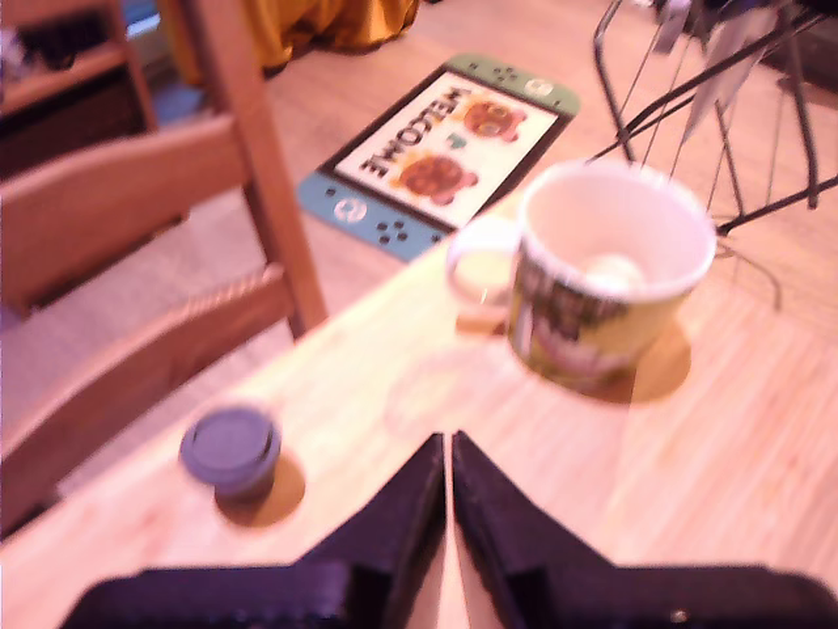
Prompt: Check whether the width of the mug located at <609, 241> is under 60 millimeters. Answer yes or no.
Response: no

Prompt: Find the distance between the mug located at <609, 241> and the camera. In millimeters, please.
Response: 294 millimeters from the camera.

